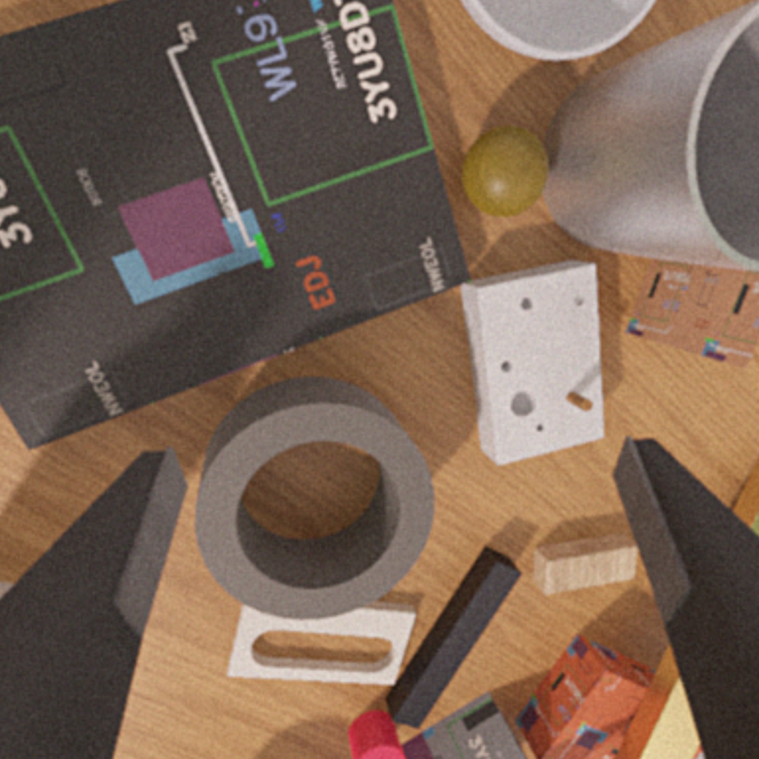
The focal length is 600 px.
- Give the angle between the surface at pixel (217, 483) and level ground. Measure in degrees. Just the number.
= 1
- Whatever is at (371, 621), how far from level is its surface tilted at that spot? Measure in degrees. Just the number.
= 0
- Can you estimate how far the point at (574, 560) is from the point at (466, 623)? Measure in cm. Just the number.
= 7.5
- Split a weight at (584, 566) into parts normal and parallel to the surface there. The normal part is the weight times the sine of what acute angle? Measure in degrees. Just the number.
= 89
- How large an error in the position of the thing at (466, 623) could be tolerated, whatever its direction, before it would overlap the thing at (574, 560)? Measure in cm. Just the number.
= 1.7
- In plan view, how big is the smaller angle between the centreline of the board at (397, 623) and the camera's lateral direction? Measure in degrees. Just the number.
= 15
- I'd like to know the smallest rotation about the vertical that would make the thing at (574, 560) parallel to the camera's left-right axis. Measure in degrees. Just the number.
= 2
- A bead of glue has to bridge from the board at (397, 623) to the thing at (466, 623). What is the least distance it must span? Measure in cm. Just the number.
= 0.5
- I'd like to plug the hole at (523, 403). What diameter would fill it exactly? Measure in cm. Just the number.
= 1.5
